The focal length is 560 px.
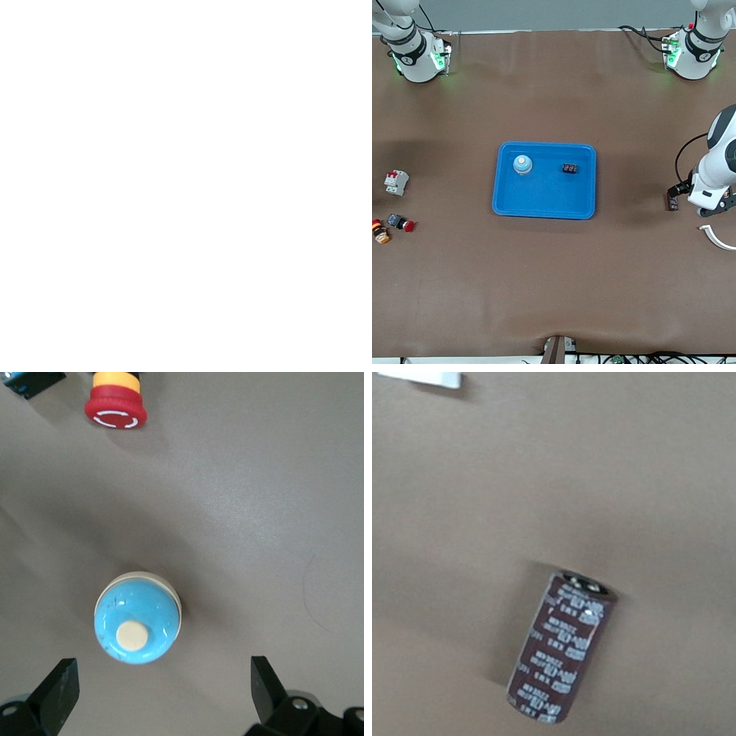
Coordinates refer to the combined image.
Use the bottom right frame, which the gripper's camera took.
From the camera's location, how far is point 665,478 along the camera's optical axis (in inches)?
9.50

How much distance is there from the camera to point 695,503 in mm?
243

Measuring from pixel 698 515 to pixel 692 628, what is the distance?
0.167 feet

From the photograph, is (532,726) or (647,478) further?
(532,726)

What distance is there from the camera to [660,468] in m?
0.241

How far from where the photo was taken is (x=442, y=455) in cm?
24.4

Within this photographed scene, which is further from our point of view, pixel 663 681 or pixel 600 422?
pixel 663 681

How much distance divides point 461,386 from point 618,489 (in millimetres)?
80

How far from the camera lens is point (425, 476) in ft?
0.808

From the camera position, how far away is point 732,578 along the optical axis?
0.248 meters

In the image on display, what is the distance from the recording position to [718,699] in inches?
10.22

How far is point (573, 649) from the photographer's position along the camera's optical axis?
0.749 ft

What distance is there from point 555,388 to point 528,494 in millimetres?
45

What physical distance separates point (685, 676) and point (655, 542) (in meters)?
0.065

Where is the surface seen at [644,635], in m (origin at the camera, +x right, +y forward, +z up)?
(0.041, 0.256, -0.037)

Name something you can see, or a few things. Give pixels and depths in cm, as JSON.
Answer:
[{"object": "electrolytic capacitor", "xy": [561, 649], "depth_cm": 22.9}]

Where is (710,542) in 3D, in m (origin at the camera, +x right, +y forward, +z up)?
(0.067, 0.246, 0.005)
